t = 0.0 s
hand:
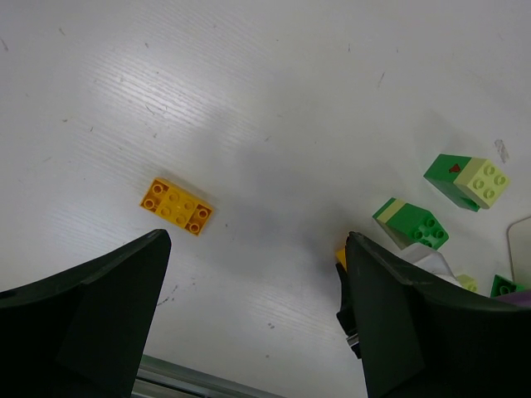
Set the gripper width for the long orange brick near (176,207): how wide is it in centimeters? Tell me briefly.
Looks like 3.4 cm.

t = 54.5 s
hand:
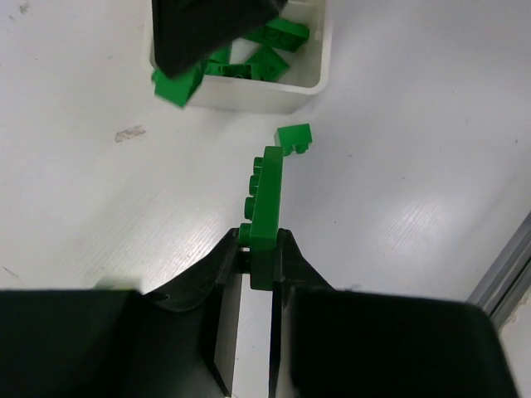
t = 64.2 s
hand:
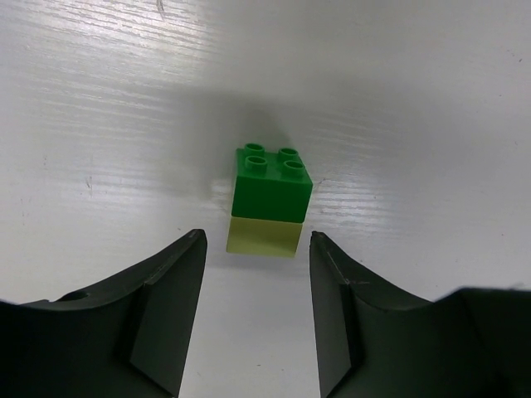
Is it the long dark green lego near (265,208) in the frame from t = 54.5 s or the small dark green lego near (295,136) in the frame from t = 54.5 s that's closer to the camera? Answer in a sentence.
The closer one is the long dark green lego.

